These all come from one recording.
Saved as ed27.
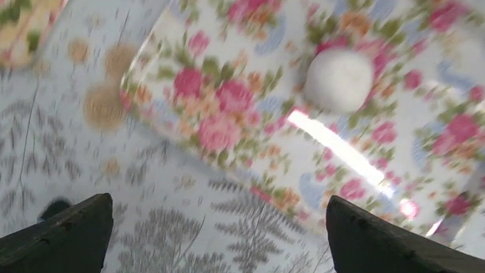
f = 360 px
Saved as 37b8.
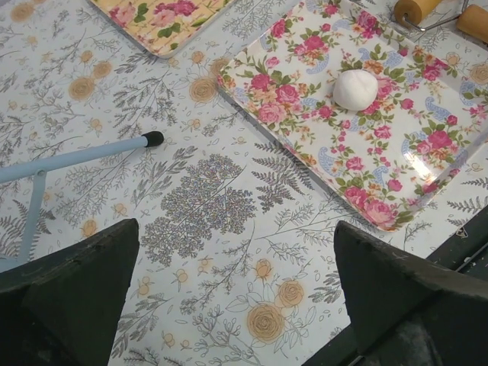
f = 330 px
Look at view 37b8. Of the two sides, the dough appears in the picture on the right.
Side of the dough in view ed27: right.
